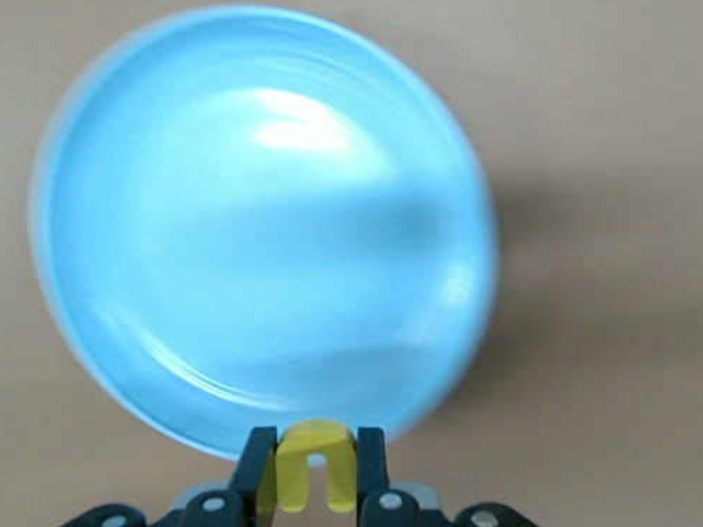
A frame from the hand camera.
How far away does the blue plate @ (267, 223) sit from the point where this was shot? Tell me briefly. About 243 millimeters from the camera.
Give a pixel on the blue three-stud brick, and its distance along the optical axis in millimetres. There isn't a blue three-stud brick in this view.
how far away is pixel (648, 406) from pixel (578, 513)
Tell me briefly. Just about 63 millimeters.
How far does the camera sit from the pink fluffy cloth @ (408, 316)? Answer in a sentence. There isn't a pink fluffy cloth in this view.
